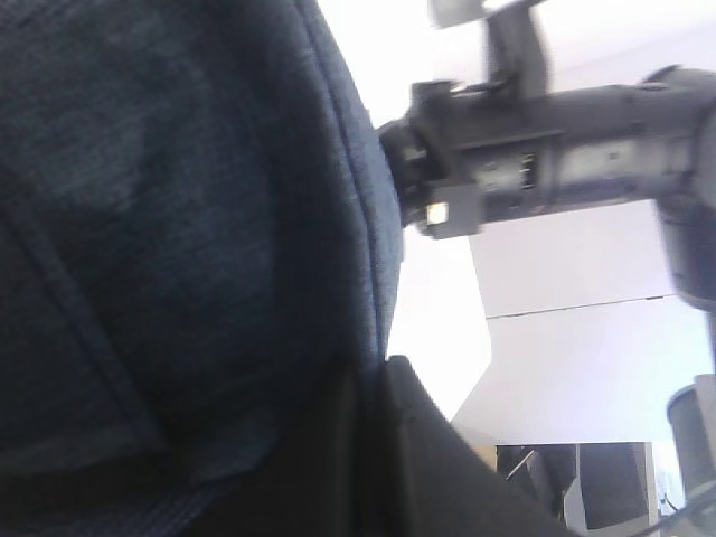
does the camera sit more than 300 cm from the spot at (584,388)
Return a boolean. false
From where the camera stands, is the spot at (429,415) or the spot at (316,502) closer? the spot at (316,502)
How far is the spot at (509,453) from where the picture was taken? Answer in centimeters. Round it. 190 cm
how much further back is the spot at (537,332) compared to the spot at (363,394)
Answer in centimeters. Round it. 139 cm
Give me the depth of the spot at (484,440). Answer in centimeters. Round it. 166 cm
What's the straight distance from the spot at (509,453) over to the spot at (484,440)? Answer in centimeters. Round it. 30 cm
